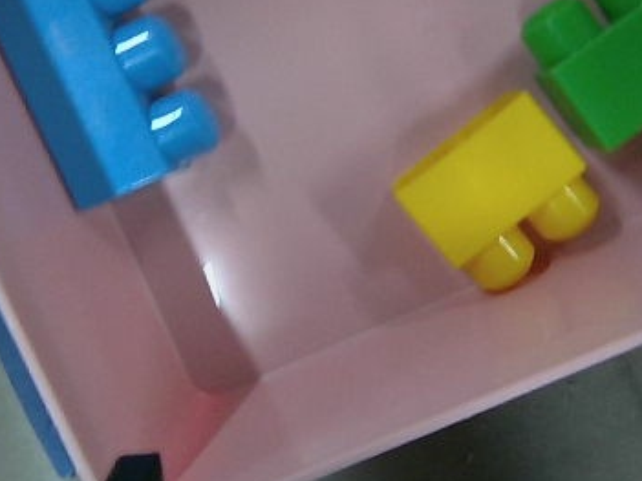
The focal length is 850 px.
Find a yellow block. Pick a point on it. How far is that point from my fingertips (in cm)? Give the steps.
Where the fingertips would meet: at (427, 461), depth ≈ 16.0 cm
Yellow block: at (509, 171), depth ≈ 31.7 cm
Ahead = object depth - fingertip depth = 31.7 - 16.0 = 15.7 cm
Right of the fingertips ≈ 4.3 cm
Down from the fingertips ≈ -5.2 cm
Total distance = √(ahead² + right² + down²) = √(15.7² + 4.3² + (-5.2)²) = 17.1 cm
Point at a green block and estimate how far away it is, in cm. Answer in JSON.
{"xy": [619, 75], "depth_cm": 31.3}
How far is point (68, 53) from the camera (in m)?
0.314
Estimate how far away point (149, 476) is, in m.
0.136
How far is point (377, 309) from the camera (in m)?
0.354
